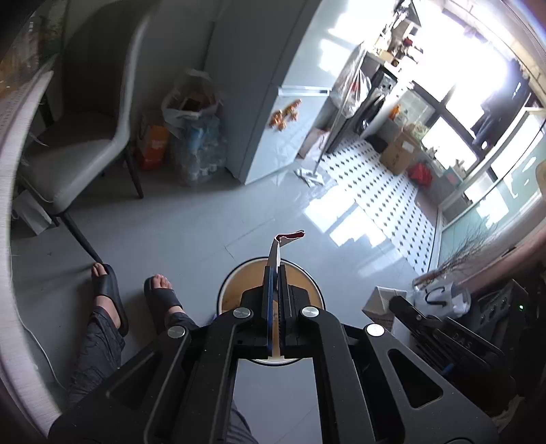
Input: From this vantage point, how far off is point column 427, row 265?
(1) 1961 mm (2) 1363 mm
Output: (2) 1363 mm
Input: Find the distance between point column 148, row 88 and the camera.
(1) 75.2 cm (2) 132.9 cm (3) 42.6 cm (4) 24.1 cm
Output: (1) 75.2 cm
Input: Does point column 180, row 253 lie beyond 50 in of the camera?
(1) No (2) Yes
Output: (1) No
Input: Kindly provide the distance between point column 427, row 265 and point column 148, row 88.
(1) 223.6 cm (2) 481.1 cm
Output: (1) 223.6 cm
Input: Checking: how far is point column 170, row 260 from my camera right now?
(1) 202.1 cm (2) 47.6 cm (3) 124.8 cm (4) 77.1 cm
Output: (4) 77.1 cm
